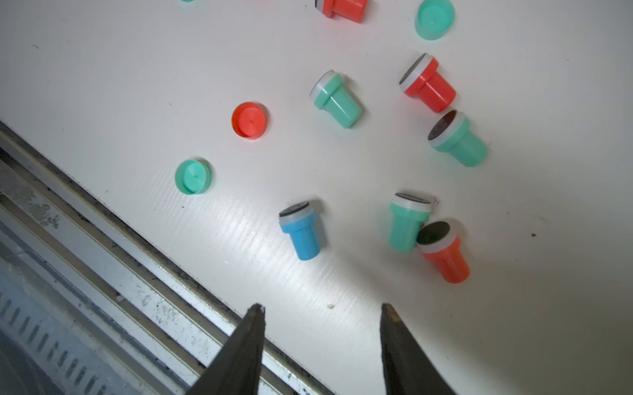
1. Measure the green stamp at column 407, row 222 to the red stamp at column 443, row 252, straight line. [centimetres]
Around 2.9 centimetres
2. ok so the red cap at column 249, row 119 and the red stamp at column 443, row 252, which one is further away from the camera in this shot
The red cap
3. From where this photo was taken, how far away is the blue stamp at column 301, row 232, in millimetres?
Around 158 millimetres
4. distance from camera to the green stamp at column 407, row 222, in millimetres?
Around 148 millimetres
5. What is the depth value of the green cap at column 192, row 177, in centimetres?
Around 18.7 centimetres
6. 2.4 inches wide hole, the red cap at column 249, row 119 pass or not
Yes
